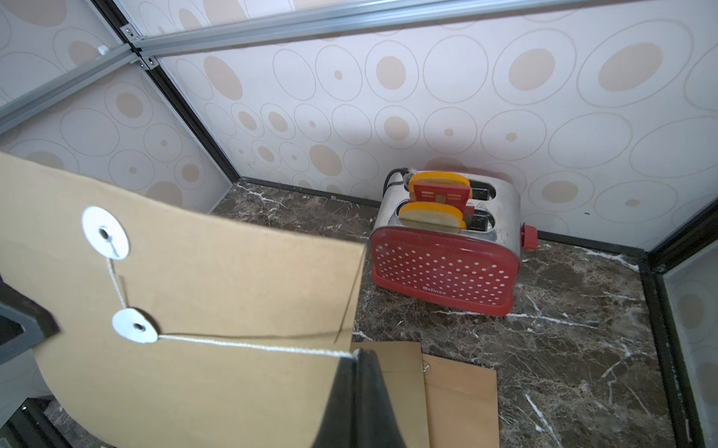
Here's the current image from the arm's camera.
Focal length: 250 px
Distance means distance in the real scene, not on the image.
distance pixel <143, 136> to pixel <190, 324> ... 81.9 centimetres.
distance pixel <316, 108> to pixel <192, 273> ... 56.1 centimetres.
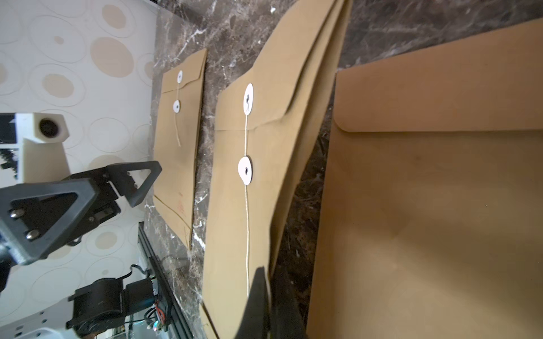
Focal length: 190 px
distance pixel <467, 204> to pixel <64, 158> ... 38.7 centimetres.
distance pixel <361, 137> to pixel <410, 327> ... 11.0 centimetres.
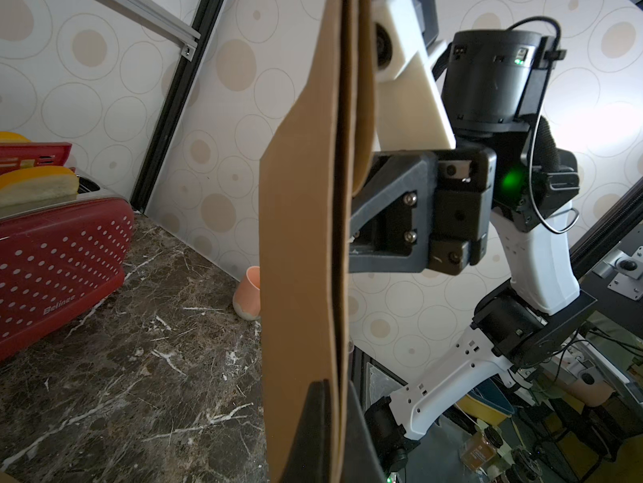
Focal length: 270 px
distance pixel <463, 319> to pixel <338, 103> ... 79.5 centimetres.
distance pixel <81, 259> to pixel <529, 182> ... 53.9 centimetres.
